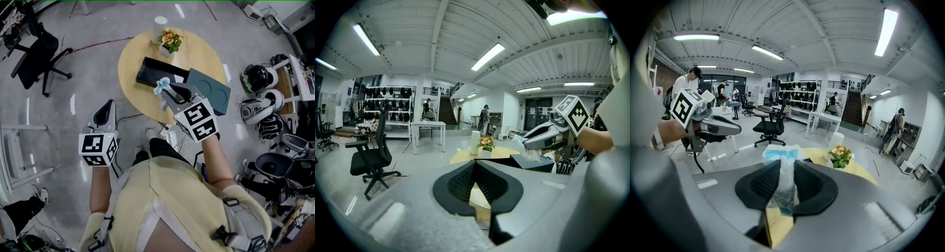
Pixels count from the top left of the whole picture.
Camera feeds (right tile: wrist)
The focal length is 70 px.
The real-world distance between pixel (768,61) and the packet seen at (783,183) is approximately 14.8 feet.
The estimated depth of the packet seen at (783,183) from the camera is 0.3 feet.
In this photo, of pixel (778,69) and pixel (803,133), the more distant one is pixel (778,69).
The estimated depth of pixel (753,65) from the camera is 11.2 feet.
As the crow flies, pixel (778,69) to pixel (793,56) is 6.2 feet.
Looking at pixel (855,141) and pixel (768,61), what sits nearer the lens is pixel (855,141).
